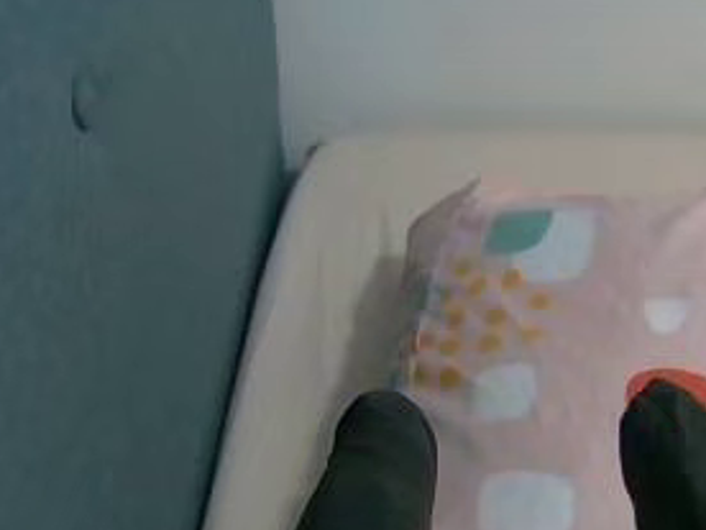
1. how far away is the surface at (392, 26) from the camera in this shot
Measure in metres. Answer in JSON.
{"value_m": 0.846}
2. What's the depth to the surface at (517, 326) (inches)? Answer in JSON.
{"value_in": 20.1}
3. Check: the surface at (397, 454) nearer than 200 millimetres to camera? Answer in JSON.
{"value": true}
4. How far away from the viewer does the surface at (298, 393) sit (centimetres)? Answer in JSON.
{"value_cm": 64.7}
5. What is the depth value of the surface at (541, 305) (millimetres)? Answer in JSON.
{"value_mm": 517}
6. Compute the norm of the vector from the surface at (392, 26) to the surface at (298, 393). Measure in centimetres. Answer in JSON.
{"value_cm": 34.2}
